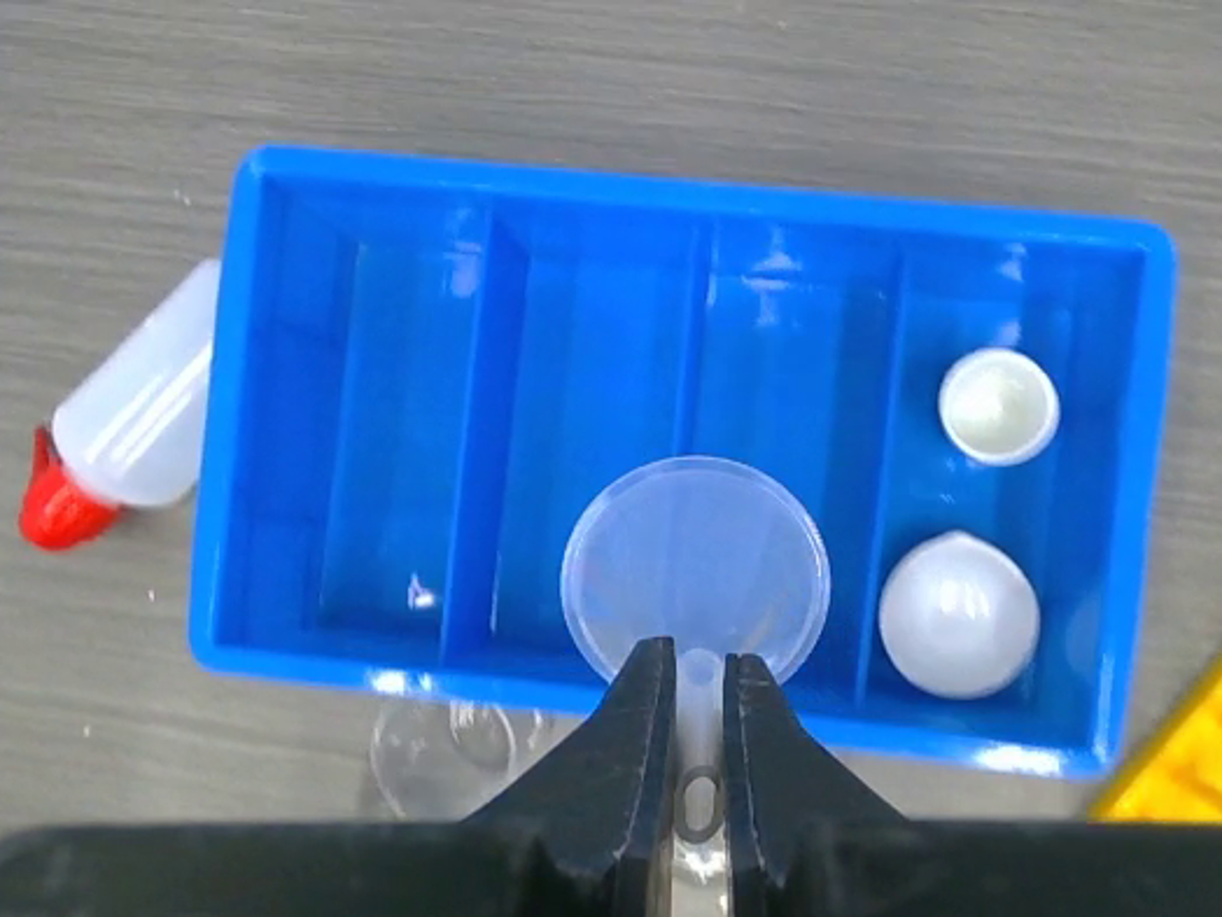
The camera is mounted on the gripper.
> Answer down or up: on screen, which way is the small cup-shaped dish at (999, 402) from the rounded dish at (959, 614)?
up
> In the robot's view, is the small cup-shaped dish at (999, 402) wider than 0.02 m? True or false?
true
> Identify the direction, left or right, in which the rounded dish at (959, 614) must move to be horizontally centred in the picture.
left
